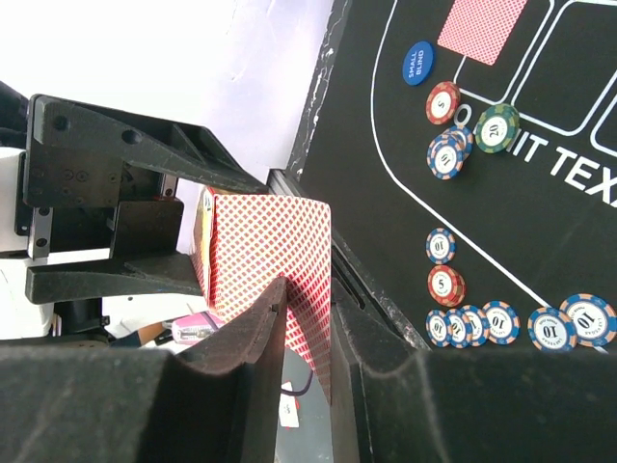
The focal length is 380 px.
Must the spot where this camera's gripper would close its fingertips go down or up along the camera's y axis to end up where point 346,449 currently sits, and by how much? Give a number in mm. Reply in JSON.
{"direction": "down", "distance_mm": 24}

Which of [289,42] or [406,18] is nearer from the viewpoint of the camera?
[406,18]

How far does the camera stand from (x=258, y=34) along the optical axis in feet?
2.138

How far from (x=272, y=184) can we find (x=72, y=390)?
2.683ft

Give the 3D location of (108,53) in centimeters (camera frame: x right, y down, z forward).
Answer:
(-31.5, -28.5, 58.7)

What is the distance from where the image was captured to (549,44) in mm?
316

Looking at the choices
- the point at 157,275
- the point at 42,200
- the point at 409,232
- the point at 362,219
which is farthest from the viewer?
the point at 362,219

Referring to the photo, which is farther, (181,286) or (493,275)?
(493,275)

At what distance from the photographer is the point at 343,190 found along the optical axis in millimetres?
589

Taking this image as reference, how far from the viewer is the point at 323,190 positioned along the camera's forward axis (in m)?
0.646

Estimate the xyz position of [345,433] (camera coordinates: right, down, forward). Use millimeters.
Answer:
(7, 39, 74)

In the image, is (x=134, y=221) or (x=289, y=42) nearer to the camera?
(x=134, y=221)

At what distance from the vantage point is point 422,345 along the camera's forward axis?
1.460ft

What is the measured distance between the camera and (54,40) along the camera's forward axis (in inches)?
21.70

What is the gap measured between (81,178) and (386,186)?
36.9cm

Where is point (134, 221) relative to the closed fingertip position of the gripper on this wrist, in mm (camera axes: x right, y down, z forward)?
(-112, -29, 96)

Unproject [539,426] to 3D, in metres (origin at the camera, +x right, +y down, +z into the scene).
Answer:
(0.019, 0.015, 0.030)

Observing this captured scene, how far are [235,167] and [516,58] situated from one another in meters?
0.283

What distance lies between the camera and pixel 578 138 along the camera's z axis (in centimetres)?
29.6

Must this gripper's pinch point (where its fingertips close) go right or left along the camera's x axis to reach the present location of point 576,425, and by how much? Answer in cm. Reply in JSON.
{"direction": "right", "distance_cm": 2.3}

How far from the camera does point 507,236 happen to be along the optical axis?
0.349 m

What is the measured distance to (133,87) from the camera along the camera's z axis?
628 mm

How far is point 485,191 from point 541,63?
0.119m

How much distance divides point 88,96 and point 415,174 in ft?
1.755

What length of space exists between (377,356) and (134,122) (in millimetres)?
217

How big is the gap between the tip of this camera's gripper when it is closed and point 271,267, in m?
0.022

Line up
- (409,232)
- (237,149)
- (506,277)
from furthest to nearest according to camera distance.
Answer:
(237,149) > (409,232) > (506,277)
